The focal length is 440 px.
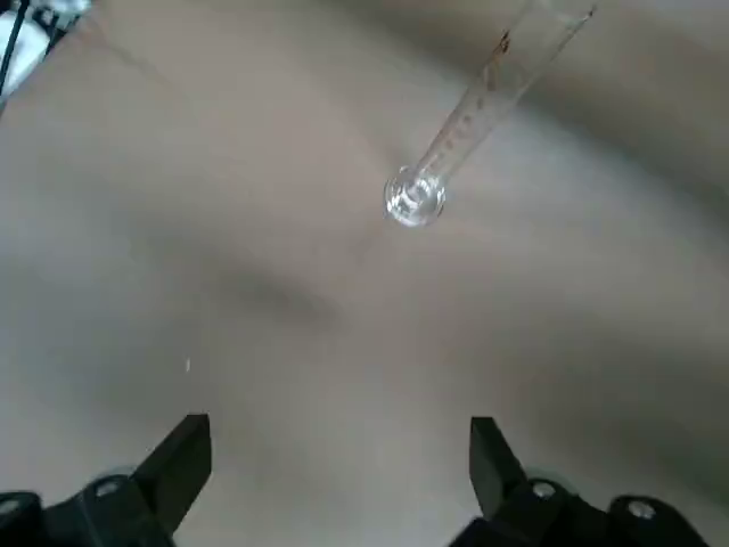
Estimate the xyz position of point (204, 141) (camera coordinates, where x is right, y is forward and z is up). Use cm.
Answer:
(-15.0, 40.8, 12.8)

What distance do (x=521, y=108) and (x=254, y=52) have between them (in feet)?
0.96

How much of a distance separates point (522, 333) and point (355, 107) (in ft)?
0.92

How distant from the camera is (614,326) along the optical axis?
0.45m

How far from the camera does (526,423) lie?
41.0 cm

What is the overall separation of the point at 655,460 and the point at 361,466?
29.2 cm

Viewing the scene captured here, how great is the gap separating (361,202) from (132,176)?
0.676ft

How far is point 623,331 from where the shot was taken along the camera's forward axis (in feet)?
1.49

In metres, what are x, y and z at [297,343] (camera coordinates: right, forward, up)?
(-0.060, 0.384, -0.055)

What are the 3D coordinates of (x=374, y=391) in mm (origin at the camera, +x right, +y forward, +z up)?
(7, 388, -98)

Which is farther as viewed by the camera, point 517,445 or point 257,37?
point 257,37

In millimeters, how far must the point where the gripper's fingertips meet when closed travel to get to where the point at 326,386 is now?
230

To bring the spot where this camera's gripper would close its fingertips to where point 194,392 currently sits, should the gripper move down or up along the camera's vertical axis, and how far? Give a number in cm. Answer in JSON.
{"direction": "down", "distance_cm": 4.1}

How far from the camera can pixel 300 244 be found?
40.4 centimetres

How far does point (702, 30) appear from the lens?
58.1 centimetres

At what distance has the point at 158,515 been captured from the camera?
0.11 m

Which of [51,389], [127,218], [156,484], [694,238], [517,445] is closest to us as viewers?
[156,484]

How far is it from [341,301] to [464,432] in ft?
0.53

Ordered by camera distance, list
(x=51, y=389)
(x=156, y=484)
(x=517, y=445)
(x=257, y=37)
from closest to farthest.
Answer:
(x=156, y=484), (x=51, y=389), (x=517, y=445), (x=257, y=37)

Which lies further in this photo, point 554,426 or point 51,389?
point 554,426

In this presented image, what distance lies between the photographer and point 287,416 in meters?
0.37

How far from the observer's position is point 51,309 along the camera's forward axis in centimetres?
35.0

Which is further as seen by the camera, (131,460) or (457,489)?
(457,489)

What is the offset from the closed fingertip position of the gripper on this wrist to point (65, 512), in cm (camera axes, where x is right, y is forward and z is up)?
(-5.8, -5.9, -0.1)

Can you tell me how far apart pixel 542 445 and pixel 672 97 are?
458 millimetres

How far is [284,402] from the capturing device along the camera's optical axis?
1.216 ft

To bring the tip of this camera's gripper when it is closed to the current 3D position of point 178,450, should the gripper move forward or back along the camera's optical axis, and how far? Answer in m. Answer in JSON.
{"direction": "back", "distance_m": 0.039}
